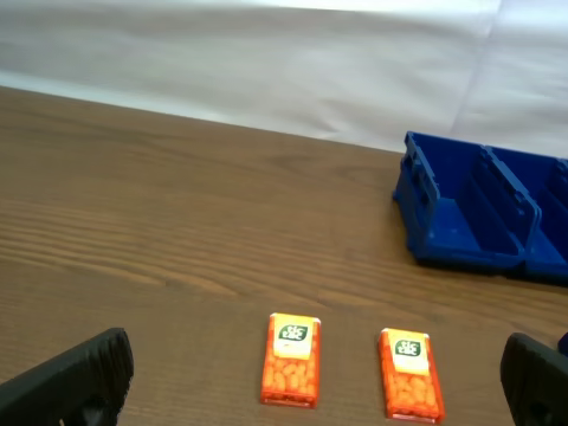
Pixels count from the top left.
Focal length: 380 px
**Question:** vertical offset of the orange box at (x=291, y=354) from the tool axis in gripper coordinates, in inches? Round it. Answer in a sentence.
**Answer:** Move 5 in down.

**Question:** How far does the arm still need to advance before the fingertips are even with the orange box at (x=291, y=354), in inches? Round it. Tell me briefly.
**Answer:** Looks like 5 in.

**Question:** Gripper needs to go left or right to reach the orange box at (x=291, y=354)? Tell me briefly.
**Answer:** The orange box at (x=291, y=354)? left.

